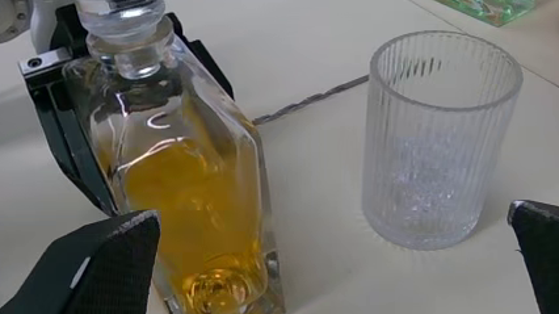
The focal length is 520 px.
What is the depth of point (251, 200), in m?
0.195
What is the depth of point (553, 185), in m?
0.304
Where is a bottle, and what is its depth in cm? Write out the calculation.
Location: (177, 150)
Edges: (109, 185), (246, 119)
Apparent size = √((246 - 109)² + (185 - 119)²) = 152 px
True size ≈ 5.1 cm
Distance = focal length · true size / apparent size = 520 · 5.1 / 152 = 17.4 cm
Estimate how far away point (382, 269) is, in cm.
26.9
